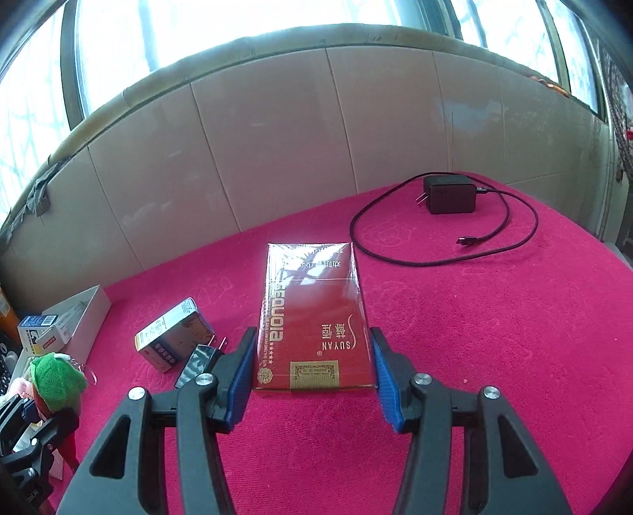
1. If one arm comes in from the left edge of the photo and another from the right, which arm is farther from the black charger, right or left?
left
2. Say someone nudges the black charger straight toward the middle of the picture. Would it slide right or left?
left
